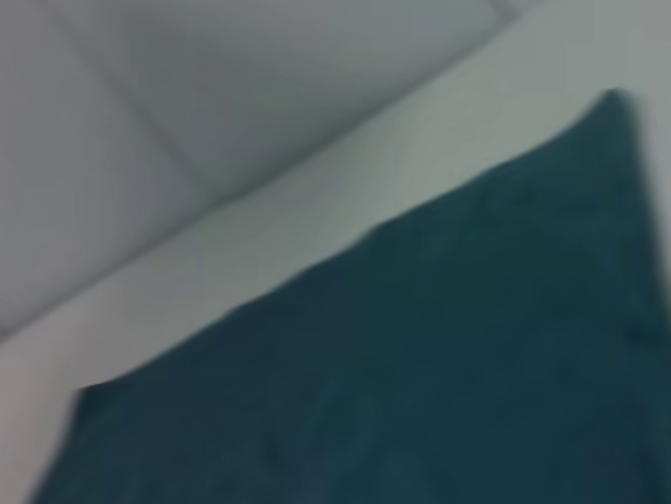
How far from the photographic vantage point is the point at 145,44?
0.966m

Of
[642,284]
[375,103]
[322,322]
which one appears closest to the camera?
[642,284]

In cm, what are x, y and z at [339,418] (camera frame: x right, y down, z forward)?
(0.2, 9.2, 52.8)

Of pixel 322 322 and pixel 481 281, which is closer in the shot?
pixel 481 281

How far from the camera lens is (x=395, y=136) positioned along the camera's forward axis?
85.9 cm

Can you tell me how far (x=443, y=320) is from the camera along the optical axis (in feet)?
1.755

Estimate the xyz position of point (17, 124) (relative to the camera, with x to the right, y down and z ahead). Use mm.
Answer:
(-342, -139, 1056)

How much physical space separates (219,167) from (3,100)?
238 millimetres

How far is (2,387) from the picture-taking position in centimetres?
107.0

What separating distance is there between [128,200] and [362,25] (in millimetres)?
351

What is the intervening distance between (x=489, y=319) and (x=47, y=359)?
2.206 ft

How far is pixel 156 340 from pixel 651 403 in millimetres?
559

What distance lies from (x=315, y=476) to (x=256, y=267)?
0.347 metres

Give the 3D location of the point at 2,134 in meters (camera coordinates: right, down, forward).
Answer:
(-0.363, -0.129, 1.069)

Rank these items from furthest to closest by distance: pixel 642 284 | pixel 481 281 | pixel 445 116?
pixel 445 116 → pixel 481 281 → pixel 642 284

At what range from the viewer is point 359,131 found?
3.097 ft

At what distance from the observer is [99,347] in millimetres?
959

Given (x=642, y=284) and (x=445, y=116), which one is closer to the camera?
(x=642, y=284)

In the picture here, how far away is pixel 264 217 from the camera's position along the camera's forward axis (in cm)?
92.9

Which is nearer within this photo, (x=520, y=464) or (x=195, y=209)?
(x=520, y=464)

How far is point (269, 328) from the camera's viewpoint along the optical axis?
0.693 metres

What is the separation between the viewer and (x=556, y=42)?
2.539 feet

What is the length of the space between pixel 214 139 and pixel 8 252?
1.059 ft
